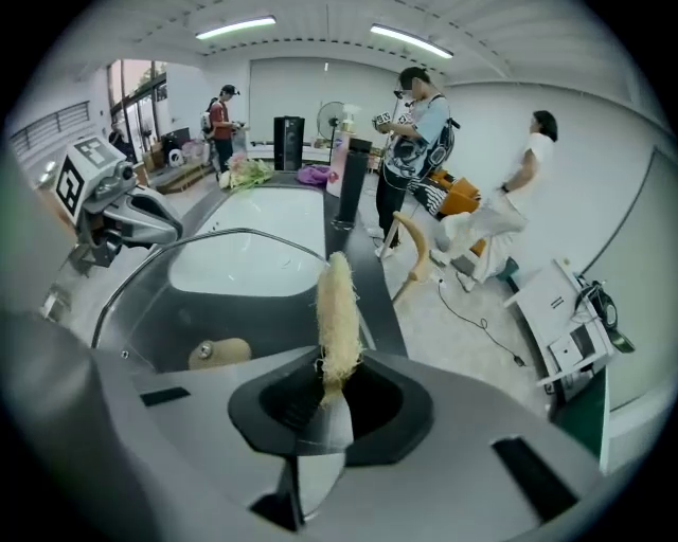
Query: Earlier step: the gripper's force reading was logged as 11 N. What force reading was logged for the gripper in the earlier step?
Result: 11 N
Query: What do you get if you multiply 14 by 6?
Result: 84
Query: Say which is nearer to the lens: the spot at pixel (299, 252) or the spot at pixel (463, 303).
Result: The spot at pixel (299, 252).
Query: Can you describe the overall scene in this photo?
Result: A wide fisheye view shows a bright room with pale walls and strip lights on the ceiling. Gripper parts fill the foreground, with a dark table holding various items just beyond. Several people are standing or sitting further back in the room.
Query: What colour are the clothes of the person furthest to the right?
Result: White
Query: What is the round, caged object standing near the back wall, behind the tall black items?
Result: It is an electric fan.
